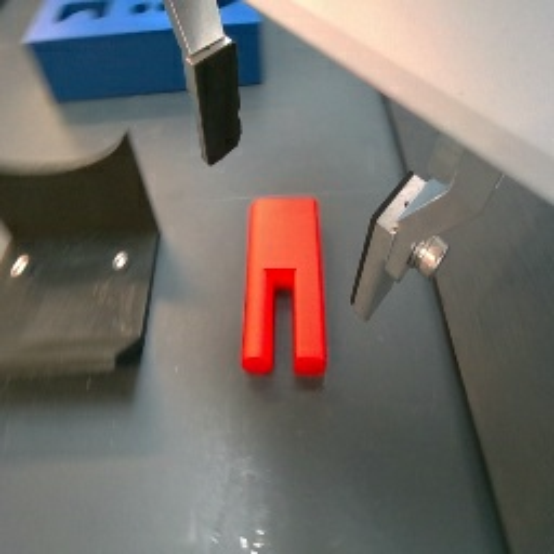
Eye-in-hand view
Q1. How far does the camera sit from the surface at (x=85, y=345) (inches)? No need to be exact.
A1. 8

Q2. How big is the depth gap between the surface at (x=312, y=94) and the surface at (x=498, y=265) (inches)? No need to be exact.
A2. 6

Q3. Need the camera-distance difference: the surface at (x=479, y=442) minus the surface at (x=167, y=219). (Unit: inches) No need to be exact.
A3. -4

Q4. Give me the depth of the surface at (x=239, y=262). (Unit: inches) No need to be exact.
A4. 10

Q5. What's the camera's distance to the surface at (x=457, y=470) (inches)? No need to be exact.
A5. 7

